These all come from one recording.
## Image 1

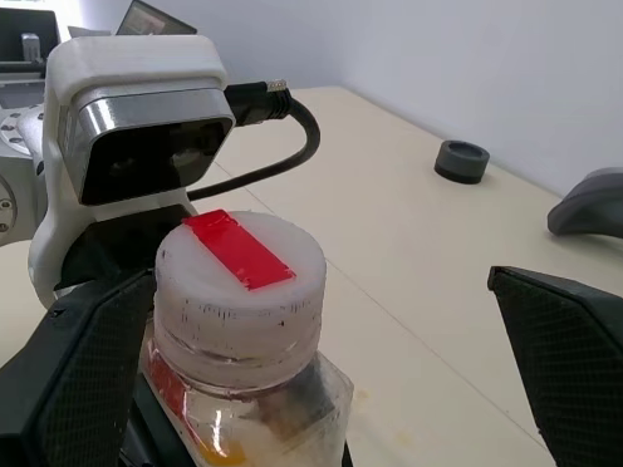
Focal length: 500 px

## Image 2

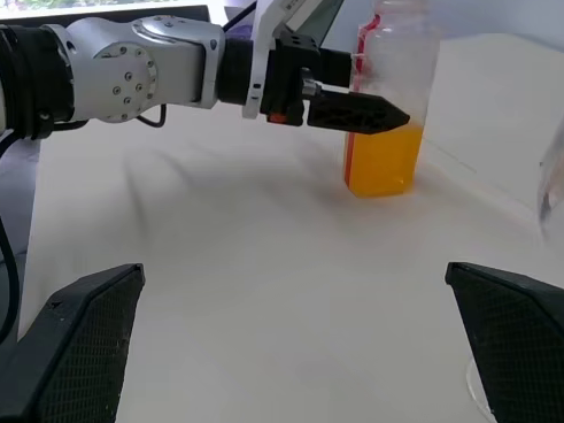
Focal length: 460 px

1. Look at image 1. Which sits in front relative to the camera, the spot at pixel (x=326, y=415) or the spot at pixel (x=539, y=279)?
When the spot at pixel (x=326, y=415) and the spot at pixel (x=539, y=279) are compared by distance to the camera, the closer is the spot at pixel (x=539, y=279).
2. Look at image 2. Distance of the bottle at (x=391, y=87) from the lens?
The distance between the camera and the bottle at (x=391, y=87) comes out to 33.9 centimetres.
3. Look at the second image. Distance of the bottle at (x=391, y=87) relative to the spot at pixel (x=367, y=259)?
In the real scene, the spot at pixel (x=367, y=259) and the bottle at (x=391, y=87) are separated by 12.5 centimetres, point to point.
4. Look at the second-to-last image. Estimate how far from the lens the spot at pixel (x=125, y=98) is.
The camera is separated from the spot at pixel (x=125, y=98) by 11.3 centimetres.
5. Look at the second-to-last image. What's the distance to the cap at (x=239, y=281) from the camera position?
The depth of the cap at (x=239, y=281) is 10.8 centimetres.
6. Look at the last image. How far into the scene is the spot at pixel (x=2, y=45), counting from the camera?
The spot at pixel (x=2, y=45) sits 26.2 centimetres from the camera.
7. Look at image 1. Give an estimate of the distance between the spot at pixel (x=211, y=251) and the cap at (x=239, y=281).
The spot at pixel (x=211, y=251) and the cap at (x=239, y=281) are 1.6 centimetres apart.
